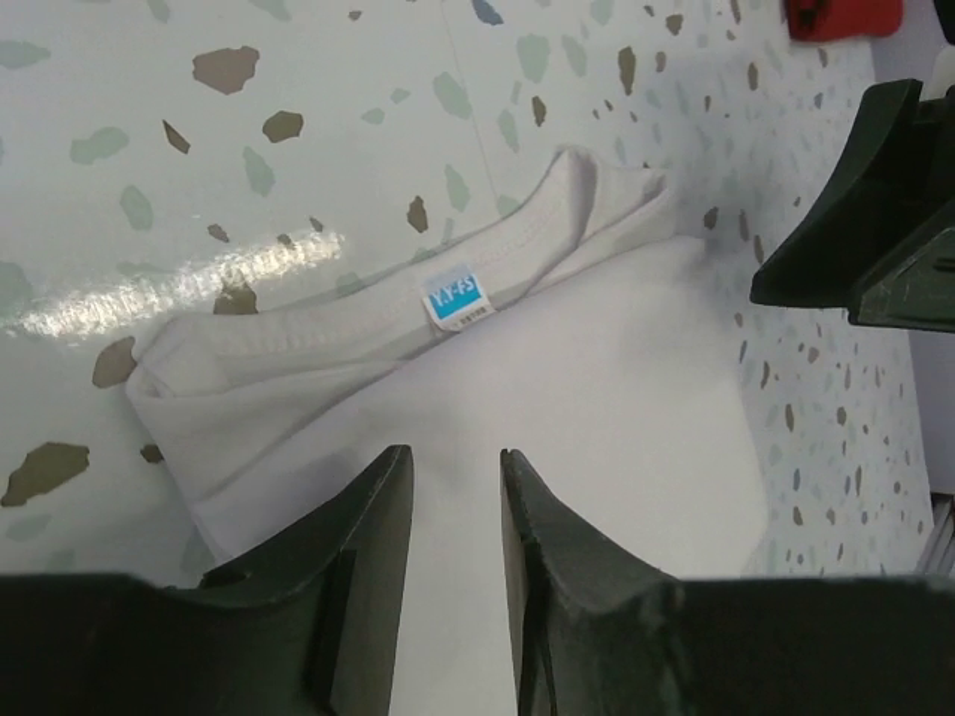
- L/R of the white cloth at 605,373 w.r.t. gripper: Right.
- the white cloth at 605,373 ahead of fingertips along the approach axis: 88 millimeters.
